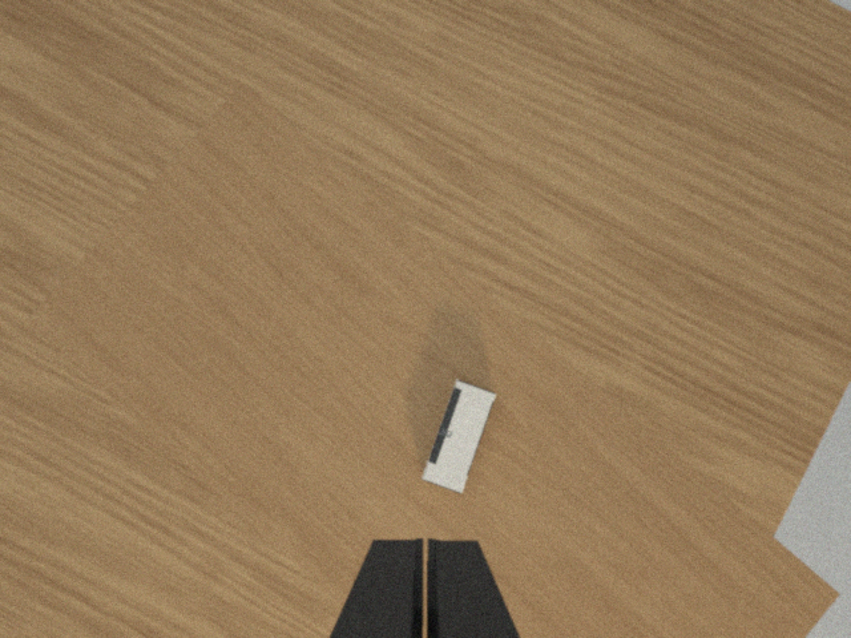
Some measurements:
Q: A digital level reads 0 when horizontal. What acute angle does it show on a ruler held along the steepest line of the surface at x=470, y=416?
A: ~0°
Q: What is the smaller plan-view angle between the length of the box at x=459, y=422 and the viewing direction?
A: ~22°
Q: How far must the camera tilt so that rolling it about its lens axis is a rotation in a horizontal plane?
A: ~4°
